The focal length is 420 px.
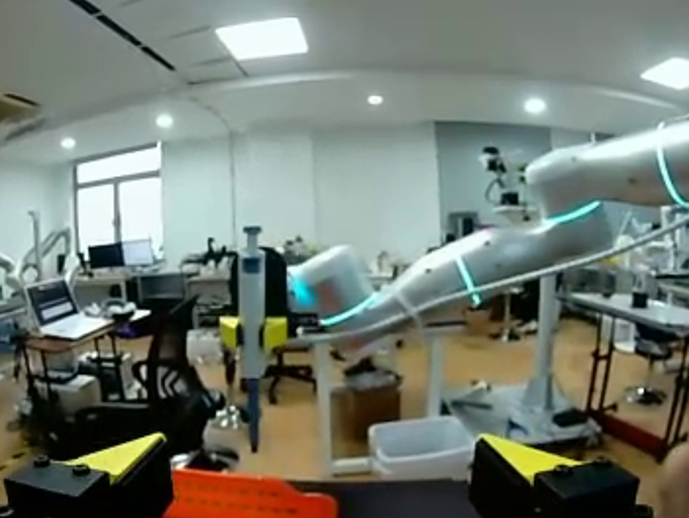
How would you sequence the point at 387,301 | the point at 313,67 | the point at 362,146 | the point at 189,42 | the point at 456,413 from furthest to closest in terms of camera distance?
the point at 362,146
the point at 313,67
the point at 189,42
the point at 456,413
the point at 387,301

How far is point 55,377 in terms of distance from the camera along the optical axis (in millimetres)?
2148

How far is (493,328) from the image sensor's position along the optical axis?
4372mm

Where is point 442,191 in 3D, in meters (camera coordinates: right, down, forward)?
(1.258, -0.874, 5.207)

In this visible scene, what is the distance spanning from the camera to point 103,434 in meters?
1.15

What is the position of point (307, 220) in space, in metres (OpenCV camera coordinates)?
(-0.459, -0.478, 5.172)

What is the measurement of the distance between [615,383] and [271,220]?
4192 mm

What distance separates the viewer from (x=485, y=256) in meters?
0.58

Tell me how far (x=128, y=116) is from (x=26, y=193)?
2306 mm

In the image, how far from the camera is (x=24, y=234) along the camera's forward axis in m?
4.46

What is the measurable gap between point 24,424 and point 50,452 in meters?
0.62

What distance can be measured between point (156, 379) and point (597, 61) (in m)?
4.03

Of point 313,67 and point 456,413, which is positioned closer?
point 456,413

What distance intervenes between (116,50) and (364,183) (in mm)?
3382

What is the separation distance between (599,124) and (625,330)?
286.4 centimetres

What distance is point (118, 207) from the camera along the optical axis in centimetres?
529.7

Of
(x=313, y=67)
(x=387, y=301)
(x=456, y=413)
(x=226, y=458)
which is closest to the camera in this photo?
(x=387, y=301)

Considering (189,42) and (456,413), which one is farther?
(189,42)

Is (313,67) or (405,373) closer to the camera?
(405,373)

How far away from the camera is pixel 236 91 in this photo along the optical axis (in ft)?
12.03

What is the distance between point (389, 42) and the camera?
10.000 ft

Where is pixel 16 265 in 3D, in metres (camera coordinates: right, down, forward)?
(-2.097, 0.003, 2.077)

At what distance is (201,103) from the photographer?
3.83m
